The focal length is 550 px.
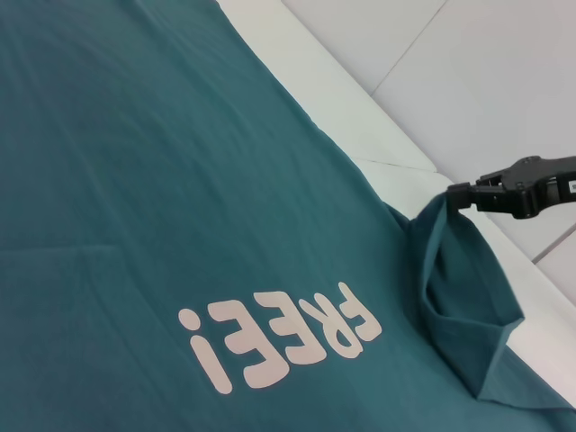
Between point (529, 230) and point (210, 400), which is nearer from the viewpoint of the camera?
point (210, 400)

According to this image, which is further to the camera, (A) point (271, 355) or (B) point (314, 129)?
(B) point (314, 129)

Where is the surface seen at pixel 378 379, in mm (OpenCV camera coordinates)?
(62, 103, 355)

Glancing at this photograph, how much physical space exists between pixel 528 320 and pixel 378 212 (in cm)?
22.2

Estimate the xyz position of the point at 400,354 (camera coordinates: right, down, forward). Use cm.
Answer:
(8.4, 9.6, 39.4)

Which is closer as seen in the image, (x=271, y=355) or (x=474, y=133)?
(x=271, y=355)

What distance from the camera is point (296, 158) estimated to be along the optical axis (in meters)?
0.546

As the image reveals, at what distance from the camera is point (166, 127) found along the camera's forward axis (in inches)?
17.04

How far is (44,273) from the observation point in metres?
0.258

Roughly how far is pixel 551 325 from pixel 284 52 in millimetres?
521

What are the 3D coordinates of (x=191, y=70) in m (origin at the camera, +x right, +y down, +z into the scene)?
(-0.091, -0.149, 0.551)

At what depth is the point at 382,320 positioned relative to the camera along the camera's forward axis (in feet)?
1.360

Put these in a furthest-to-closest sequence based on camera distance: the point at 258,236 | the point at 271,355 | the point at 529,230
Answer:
the point at 529,230 → the point at 258,236 → the point at 271,355

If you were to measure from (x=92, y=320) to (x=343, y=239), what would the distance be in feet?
0.866

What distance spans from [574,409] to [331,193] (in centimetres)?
27.8

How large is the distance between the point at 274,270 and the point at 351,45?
2.403ft

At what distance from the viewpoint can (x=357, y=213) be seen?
535 mm

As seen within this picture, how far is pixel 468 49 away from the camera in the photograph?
0.870 m

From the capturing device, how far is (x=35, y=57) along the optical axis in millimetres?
393

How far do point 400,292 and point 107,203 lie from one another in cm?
25.8

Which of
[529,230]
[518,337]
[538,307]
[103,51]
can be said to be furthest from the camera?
[529,230]

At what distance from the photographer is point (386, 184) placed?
66.4 cm

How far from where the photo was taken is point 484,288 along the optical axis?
47.0 centimetres
